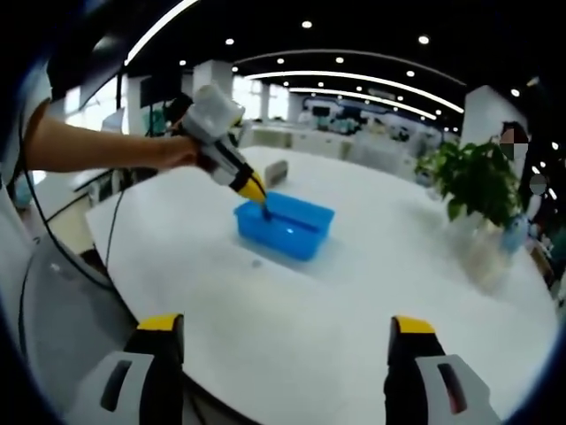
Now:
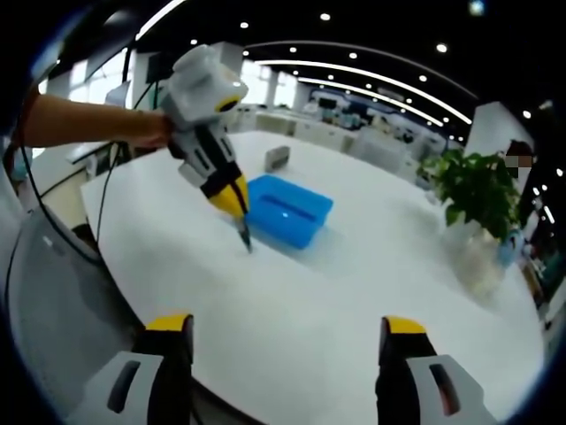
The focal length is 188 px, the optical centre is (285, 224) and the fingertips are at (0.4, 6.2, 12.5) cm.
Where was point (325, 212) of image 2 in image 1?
[328, 223]
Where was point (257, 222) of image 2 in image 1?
[261, 239]
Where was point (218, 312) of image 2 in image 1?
[226, 325]
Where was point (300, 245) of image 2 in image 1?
[304, 257]
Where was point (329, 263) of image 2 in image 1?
[333, 271]
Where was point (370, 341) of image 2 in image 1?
[378, 341]
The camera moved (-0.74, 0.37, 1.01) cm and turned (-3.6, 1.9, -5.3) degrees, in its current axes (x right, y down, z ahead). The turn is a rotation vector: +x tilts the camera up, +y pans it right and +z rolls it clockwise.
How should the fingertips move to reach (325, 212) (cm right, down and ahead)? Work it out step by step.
Same point in image 1: (328, 223)
Lens distortion: small
Without the rotation = (328, 223) rotated by (3.6, -1.9, 5.3) degrees = (322, 215)
Disparity in x = 322 - 325 = -3 px, too small to triangulate
Depth by eye ≈ 32.6 cm
Right of the camera ≈ 7.1 cm
Down from the camera ≈ -2.0 cm
Offset = (right, down, depth) - fingertips = (7.1, -2.0, 32.6) - (0.4, 6.2, 12.5) = (6.7, -8.2, 20.1) cm
Is that point where the fingertips would close? no
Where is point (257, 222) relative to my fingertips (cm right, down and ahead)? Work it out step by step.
Same point in image 1: (261, 239)
Lens distortion: small
Without the rotation = (261, 239) rotated by (3.6, -1.9, 5.3) degrees = (254, 225)
Disparity in x = 254 - 257 = -3 px, too small to triangulate
Depth by eye ≈ 34.0 cm
Right of the camera = (x - centre x) × depth / focal length = (257 - 285) × 34.0 / 188 = -5.1 cm
Down from the camera = (y - centre y) × depth / focal length = (222 - 224) × 34.0 / 188 = -0.4 cm
Offset = (right, down, depth) - fingertips = (-5.1, -0.4, 34.0) - (0.4, 6.2, 12.5) = (-5.5, -6.6, 21.5) cm
Is that point where the fingertips would close? no
